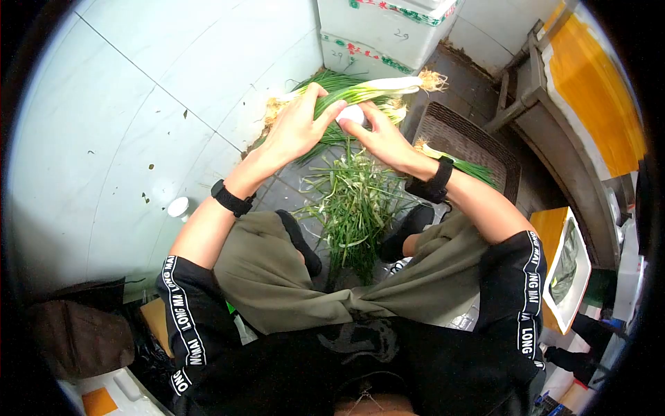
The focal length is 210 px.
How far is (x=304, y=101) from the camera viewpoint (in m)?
0.266

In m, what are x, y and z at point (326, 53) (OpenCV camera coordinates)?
(-0.017, -0.713, 0.793)

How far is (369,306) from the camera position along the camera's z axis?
42.0 centimetres

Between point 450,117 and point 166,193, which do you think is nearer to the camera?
point 166,193

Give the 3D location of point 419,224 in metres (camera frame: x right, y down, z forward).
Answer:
(0.368, 0.069, 0.818)

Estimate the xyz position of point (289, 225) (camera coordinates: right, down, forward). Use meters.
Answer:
(-0.162, 0.071, 0.835)

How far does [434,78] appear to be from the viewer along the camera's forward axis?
0.270 meters

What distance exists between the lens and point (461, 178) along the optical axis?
261mm

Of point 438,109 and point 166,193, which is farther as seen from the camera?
point 438,109

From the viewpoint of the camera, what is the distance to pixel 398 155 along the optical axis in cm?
28.6

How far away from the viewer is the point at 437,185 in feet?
0.944

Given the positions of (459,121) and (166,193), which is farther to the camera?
(459,121)

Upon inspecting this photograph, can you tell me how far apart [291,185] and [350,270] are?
41.1cm

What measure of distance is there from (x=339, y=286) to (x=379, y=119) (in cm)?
67.4

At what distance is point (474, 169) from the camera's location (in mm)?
805

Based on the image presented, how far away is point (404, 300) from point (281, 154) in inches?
14.29

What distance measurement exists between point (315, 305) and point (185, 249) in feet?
0.856

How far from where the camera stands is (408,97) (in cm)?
86.0

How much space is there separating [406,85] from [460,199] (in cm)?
19.6

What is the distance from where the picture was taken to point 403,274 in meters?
0.415

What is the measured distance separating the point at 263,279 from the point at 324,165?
0.585m
